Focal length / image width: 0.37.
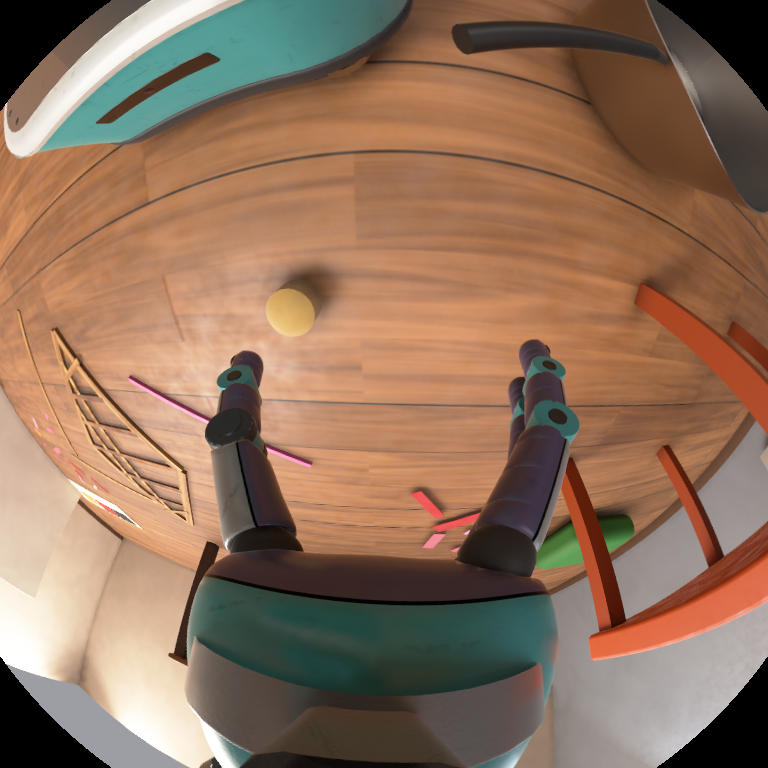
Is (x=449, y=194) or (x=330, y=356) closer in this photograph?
(x=449, y=194)

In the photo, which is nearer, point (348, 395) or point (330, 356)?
point (330, 356)

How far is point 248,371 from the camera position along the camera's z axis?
102 mm

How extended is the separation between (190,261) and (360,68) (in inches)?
14.23

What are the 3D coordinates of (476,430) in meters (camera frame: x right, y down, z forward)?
(0.179, 0.090, 0.525)

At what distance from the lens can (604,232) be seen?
0.280 metres

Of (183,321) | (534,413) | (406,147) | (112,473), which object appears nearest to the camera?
(534,413)

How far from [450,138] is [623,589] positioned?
239.9cm

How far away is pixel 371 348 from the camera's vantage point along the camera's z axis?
426mm

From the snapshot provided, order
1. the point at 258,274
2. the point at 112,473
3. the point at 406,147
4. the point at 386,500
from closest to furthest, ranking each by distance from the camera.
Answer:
the point at 406,147 < the point at 258,274 < the point at 386,500 < the point at 112,473

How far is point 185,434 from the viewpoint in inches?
23.41

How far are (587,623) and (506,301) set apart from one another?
2605 mm

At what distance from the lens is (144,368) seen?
0.470m

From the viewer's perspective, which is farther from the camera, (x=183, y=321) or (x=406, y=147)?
(x=183, y=321)

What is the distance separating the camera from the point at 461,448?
559 mm

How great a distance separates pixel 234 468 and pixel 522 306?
40.9 centimetres

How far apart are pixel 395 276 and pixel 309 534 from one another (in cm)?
91.5

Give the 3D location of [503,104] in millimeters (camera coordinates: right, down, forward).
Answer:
(144, -336, 199)

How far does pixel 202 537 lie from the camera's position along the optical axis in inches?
45.92

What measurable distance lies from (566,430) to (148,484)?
52.69 inches

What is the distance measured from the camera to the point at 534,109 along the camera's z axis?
19.5 centimetres

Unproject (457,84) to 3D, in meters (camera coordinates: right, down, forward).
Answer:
(0.086, -0.352, 0.190)

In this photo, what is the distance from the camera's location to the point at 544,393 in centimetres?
7.8
